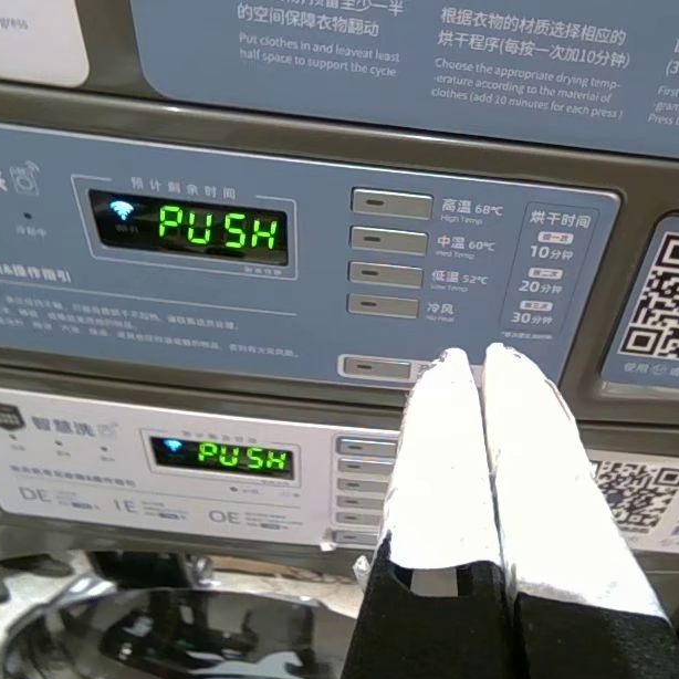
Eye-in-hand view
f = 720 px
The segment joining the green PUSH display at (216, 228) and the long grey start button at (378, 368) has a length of 88 millimeters.
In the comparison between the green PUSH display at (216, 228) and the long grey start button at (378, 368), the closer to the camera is the green PUSH display.
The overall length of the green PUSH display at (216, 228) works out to 71 millimeters.
